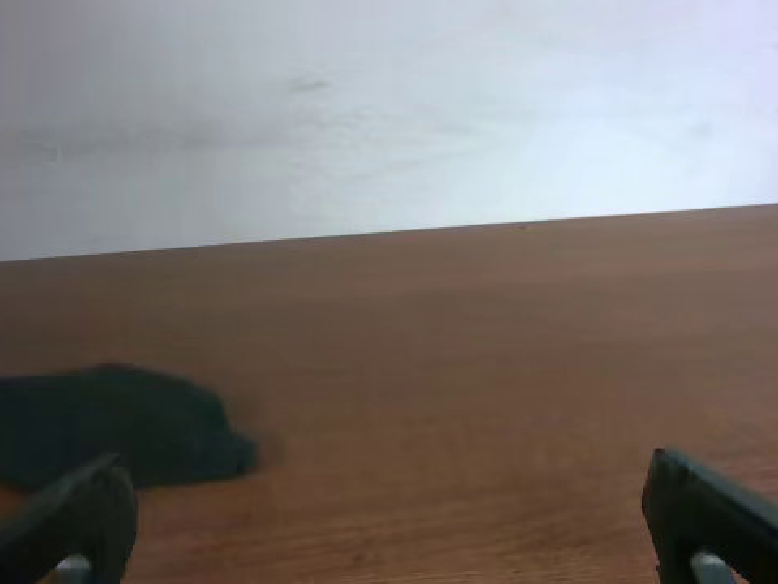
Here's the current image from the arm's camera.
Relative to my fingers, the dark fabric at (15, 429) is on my left.
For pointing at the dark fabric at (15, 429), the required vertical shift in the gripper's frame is down.
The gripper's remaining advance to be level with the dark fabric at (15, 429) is 7.0 inches.
